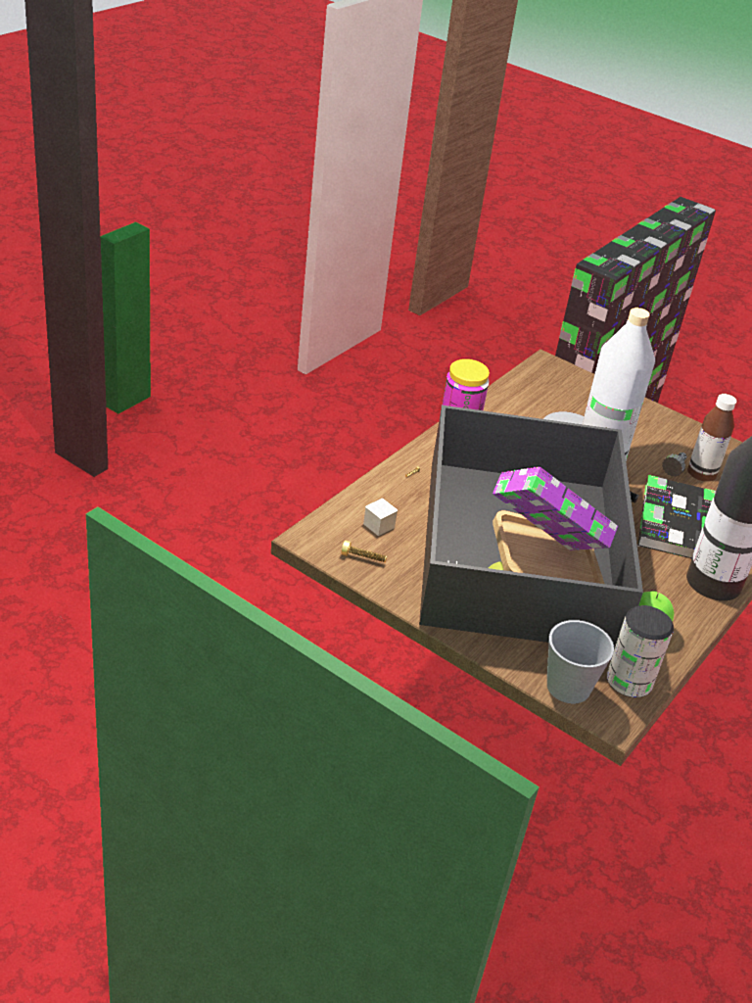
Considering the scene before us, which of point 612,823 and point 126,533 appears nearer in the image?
point 126,533

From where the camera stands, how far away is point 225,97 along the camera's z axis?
5727mm

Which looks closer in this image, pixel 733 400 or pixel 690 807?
pixel 733 400

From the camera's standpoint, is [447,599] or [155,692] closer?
[155,692]

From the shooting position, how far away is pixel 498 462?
2084mm

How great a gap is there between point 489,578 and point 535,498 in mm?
135

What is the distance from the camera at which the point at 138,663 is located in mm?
1595

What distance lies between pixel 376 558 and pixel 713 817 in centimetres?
129.3

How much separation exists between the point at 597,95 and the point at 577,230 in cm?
163.8

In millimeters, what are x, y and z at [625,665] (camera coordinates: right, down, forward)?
(343, 226, 1691)

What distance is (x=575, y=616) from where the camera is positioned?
5.757 ft

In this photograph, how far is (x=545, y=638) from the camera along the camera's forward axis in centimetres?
178.5

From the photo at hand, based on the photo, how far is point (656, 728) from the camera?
292.2cm

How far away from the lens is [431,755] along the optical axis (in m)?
1.305

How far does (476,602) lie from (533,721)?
1.224 meters

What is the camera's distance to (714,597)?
190.2cm

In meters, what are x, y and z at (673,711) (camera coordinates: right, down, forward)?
(0.718, 0.508, 2.971)
